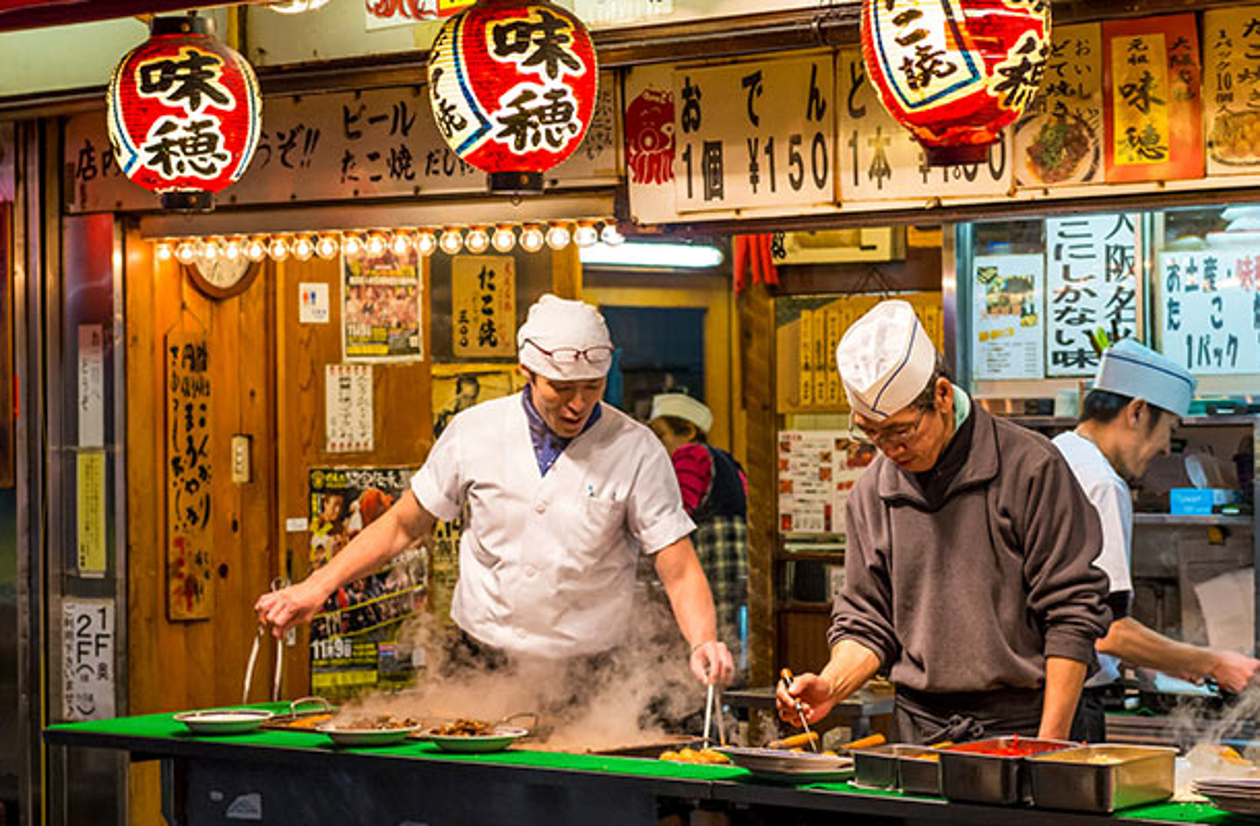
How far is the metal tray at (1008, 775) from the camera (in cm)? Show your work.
Edges: (945, 746), (1072, 746)
Physical span ≈ 32.3 cm
Apparent span = 1072 - 945 = 127 px
Focal length ≈ 1810 px
Distance = focal length × physical span / apparent span = 1810 × 32.3 / 127 = 460.3 cm
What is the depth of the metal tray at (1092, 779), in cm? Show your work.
Edges: (1028, 778), (1176, 778)
Physical span ≈ 36.9 cm
Apparent span = 1176 - 1028 = 148 px
Distance = focal length × physical span / apparent span = 1810 × 36.9 / 148 = 451.3 cm
